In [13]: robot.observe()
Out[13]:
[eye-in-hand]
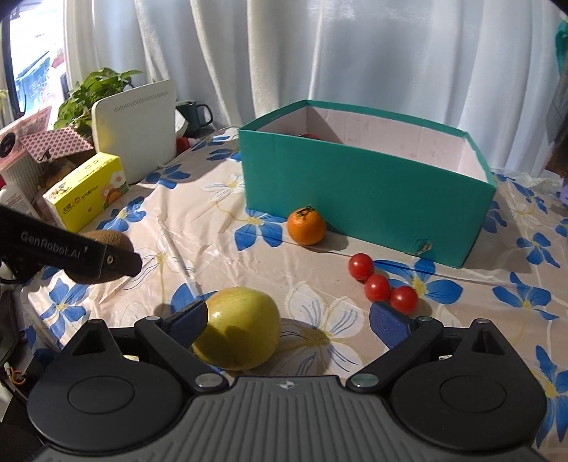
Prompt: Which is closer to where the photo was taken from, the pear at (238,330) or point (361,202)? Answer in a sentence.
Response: Depth-wise, of the pear at (238,330) and point (361,202), the nearer is the pear at (238,330).

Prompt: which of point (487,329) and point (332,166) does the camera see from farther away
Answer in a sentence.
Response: Of point (487,329) and point (332,166), the one farther from the camera is point (332,166).

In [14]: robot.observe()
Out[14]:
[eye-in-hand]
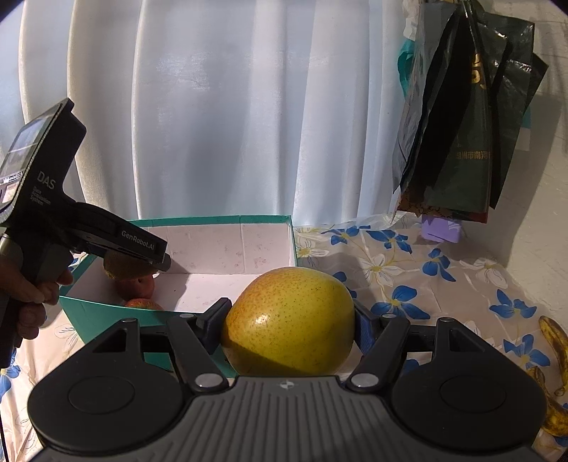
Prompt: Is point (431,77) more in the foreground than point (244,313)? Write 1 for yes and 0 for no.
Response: 0

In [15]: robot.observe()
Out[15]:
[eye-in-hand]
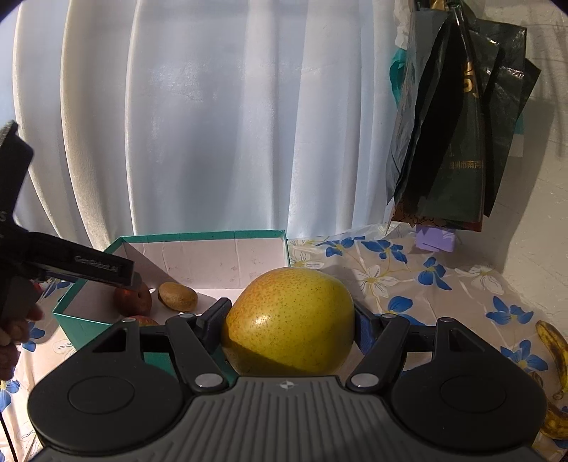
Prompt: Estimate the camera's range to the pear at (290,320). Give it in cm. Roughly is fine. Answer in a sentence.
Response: The z-distance from the camera to the pear at (290,320) is 10 centimeters.

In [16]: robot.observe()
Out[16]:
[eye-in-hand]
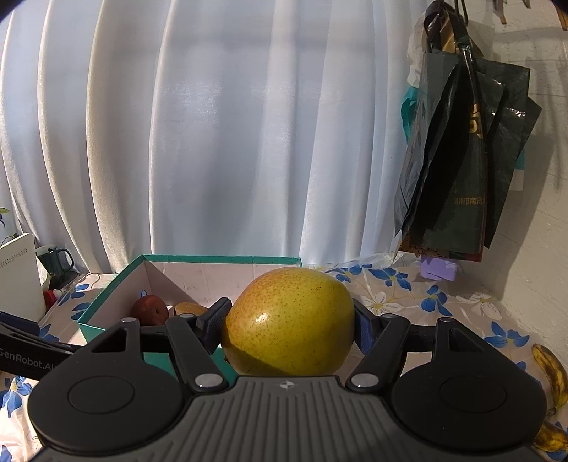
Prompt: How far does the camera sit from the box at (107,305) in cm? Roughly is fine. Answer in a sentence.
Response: The camera is separated from the box at (107,305) by 31 centimeters.

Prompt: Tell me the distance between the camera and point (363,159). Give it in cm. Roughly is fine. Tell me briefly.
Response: The camera is separated from point (363,159) by 54 centimeters.

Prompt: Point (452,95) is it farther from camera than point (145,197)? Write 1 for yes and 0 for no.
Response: 0

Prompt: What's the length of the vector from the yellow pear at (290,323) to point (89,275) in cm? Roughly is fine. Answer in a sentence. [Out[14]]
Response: The distance separating the yellow pear at (290,323) and point (89,275) is roughly 33 centimeters.

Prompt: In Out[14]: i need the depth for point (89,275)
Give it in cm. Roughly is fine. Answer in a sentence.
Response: The distance between the camera and point (89,275) comes out to 29 centimeters.

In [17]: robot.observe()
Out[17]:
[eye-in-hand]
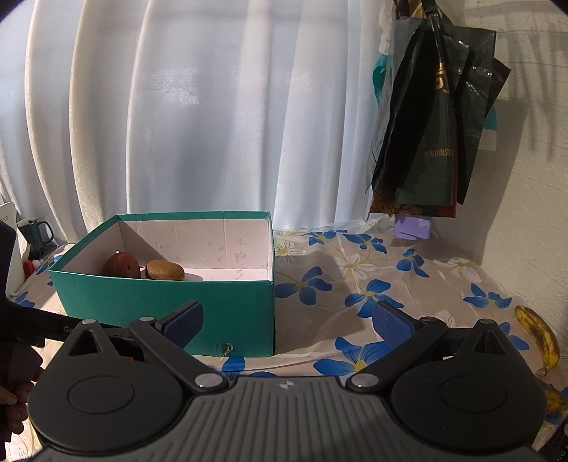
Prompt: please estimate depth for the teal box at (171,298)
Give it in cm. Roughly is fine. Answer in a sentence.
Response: The photo places the teal box at (171,298) at a depth of 24 centimeters.

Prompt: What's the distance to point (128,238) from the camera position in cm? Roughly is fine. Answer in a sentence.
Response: The estimated depth of point (128,238) from the camera is 42 centimeters.

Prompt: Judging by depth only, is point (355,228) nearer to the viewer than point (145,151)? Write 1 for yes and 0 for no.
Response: 0

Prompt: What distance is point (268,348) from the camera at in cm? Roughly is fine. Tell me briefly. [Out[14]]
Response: Looking through the camera, point (268,348) is about 9 centimeters away.

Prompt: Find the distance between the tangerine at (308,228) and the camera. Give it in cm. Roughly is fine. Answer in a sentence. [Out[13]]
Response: Seen from the camera, the tangerine at (308,228) lies at a depth of 27 centimeters.

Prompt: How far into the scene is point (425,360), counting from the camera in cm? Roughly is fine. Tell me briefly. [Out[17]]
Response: Along the camera's viewing axis, point (425,360) is 7 centimeters out.

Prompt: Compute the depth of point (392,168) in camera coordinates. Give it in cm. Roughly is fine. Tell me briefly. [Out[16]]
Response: Point (392,168) lies at roughly 55 centimeters from the camera.

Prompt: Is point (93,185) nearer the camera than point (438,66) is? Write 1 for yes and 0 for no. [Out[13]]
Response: 1

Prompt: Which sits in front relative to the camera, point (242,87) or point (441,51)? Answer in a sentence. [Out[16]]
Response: Between point (441,51) and point (242,87), the nearer to the camera turns out to be point (441,51).

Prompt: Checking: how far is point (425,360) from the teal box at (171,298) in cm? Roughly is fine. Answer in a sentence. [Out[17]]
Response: The direct distance between point (425,360) and the teal box at (171,298) works out to 24 centimeters.

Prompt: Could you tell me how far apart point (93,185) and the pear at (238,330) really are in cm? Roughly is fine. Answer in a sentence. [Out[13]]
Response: Between point (93,185) and the pear at (238,330), the distance is 36 centimeters.

